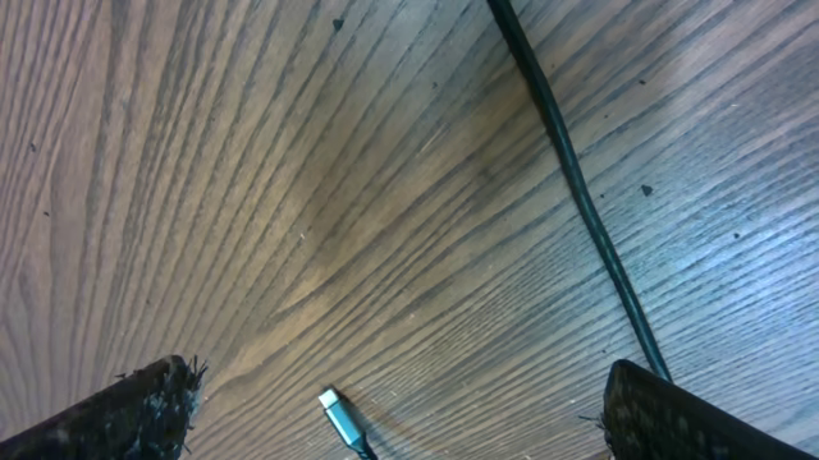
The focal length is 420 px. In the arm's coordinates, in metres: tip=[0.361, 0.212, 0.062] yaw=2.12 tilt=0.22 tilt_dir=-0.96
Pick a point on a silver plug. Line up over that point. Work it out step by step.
Silver plug: at (341, 415)
Going straight down, the gripper lands at: (447, 243)
Offset right in the image ≈ -0.048 m
Offset up in the image ≈ -0.100 m
Image right, in the arm's axes = (cos(yaw), sin(yaw)) = (cos(2.12), sin(2.12)) = (-0.522, 0.853)
Image up, in the arm's axes = (-sin(yaw), cos(yaw)) = (-0.853, -0.522)
Move = offset right × image right + offset up × image up = -0.048 × (-0.522, 0.853) + (-0.100) × (-0.853, -0.522) = (0.110, 0.011) m
New position = tip + move = (0.361, 0.212) + (0.110, 0.011) = (0.471, 0.223) m
Distance to move = √(0.110² + 0.011²) = 0.111 m
Lined up already (within 0.02 m)? 0.111 ≥ 0.02, so no
